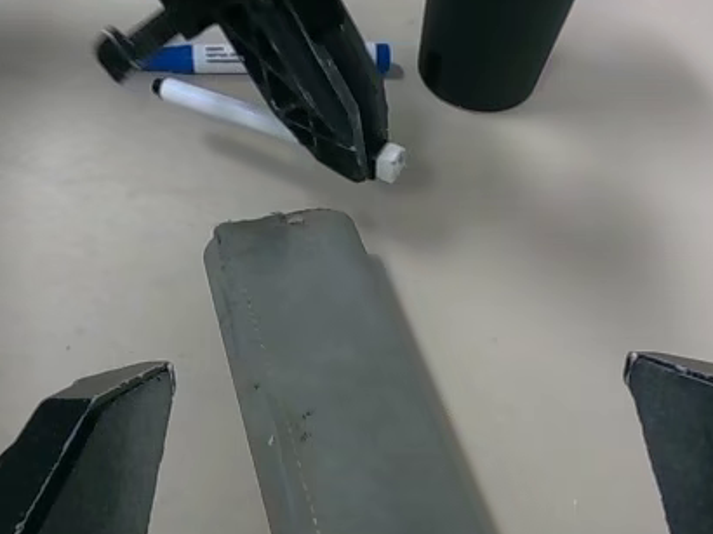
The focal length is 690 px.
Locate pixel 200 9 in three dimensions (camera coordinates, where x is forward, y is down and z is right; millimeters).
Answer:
(220, -82, -50)

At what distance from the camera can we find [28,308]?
0.25m

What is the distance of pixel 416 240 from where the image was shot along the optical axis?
28.7 cm

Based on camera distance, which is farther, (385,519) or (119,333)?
(119,333)

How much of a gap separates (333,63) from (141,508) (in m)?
0.18

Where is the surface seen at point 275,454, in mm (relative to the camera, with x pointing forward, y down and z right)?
(204, 57, -25)

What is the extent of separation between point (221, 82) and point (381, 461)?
0.20 metres

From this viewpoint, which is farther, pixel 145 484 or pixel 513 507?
pixel 513 507

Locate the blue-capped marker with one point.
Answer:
(230,60)

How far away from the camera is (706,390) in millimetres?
85

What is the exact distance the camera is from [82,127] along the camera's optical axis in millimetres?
308

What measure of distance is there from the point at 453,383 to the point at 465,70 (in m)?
0.14

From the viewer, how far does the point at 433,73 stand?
0.33 metres

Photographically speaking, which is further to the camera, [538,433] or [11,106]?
[11,106]

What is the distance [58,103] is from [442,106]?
181 millimetres

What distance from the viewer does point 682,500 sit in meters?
0.09

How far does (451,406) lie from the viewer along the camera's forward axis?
0.25 m

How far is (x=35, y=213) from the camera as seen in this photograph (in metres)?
0.28
